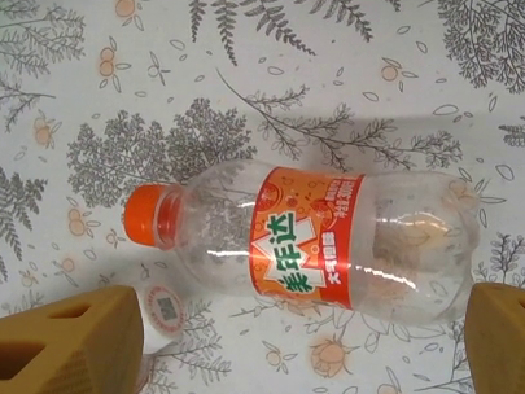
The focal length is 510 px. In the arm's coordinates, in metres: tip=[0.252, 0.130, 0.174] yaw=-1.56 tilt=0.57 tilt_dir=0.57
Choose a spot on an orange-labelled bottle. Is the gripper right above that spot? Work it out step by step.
Orange-labelled bottle: pixel (306, 248)
Where the gripper would land: (404, 204)
Offset right in the picture ≈ -0.032 m
Offset up in the picture ≈ -0.013 m
Picture right, in the arm's axes = (cos(yaw), sin(yaw)) = (cos(-1.56), sin(-1.56)) = (0.011, -1.000)
Picture up, in the arm's axes = (-sin(yaw), cos(yaw)) = (1.000, 0.011)
Move = offset right × picture right + offset up × picture up = -0.032 × (0.011, -1.000) + (-0.013) × (1.000, 0.011) = (-0.013, 0.032) m
New position = tip + move = (0.252, 0.130) + (-0.013, 0.032) = (0.239, 0.162) m
Length of the move = √((-0.013)² + 0.032²) = 0.035 m
Lined up (within 0.02 m)? 0.035 ≥ 0.02, so no
